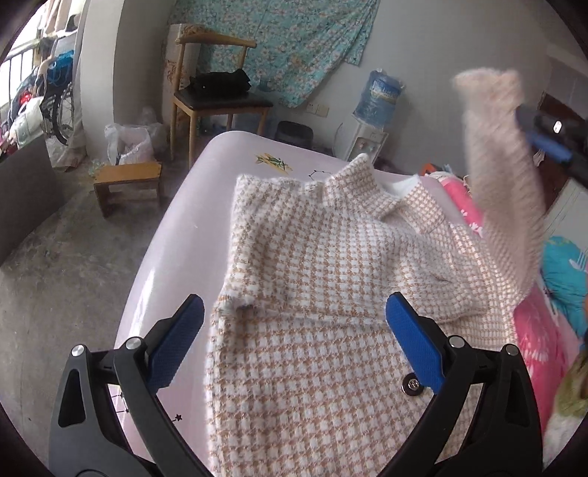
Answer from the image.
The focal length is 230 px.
Distance to the surface at (458, 122) exceeds distance to the checked coat at (312, 294) by how much? I need it in m. Just the number.
1.280
distance from camera to the surface at (433, 108)? I need it in m. Just the number.
1.422
